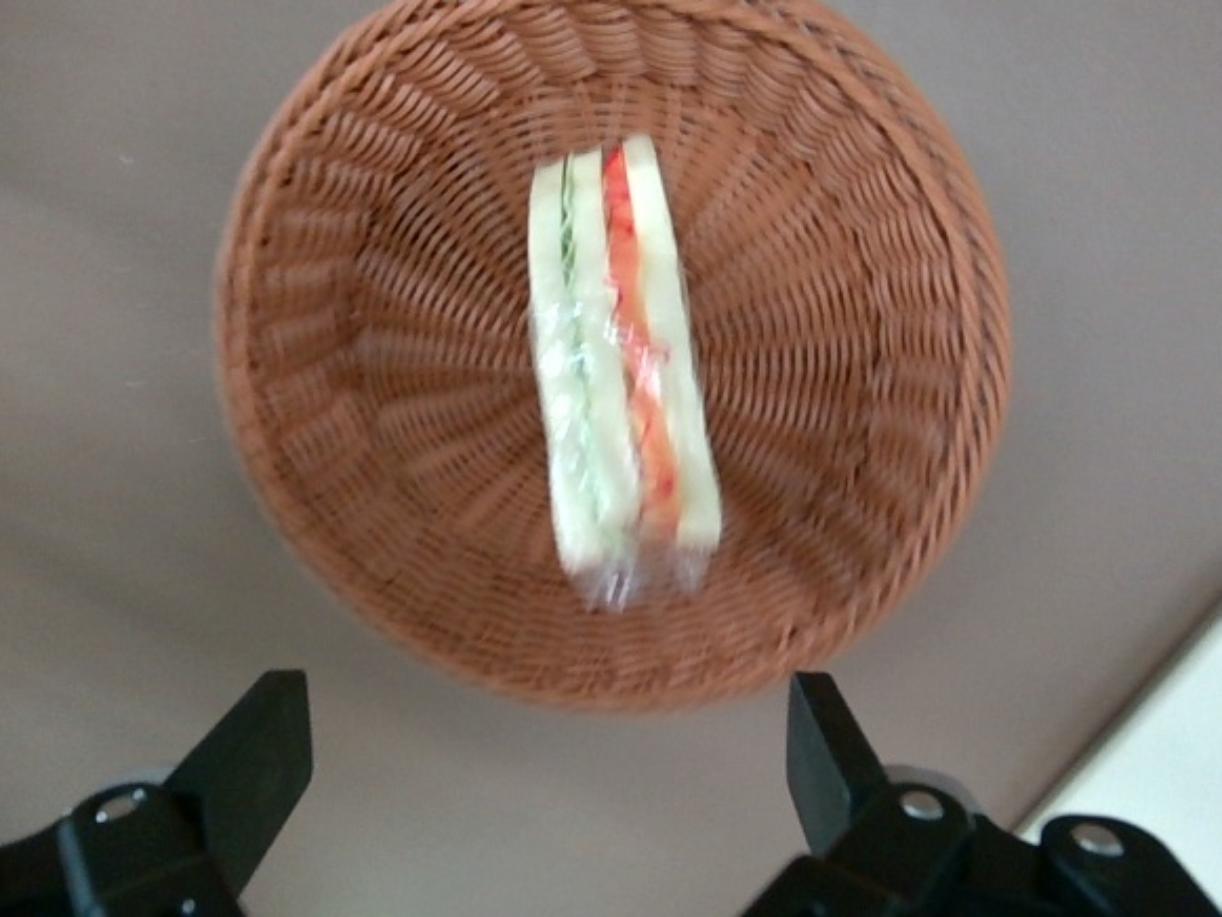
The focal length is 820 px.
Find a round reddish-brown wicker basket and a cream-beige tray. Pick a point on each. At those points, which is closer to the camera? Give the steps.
Round reddish-brown wicker basket: at (360, 223), depth ≈ 32.6 cm
Cream-beige tray: at (1210, 730), depth ≈ 39.6 cm
Comparison: 32.6 < 39.6
Closer: round reddish-brown wicker basket
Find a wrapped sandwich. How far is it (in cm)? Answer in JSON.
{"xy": [621, 381], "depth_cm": 25.1}
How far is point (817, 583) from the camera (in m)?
0.343
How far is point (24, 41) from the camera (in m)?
0.324
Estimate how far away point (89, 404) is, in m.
0.377
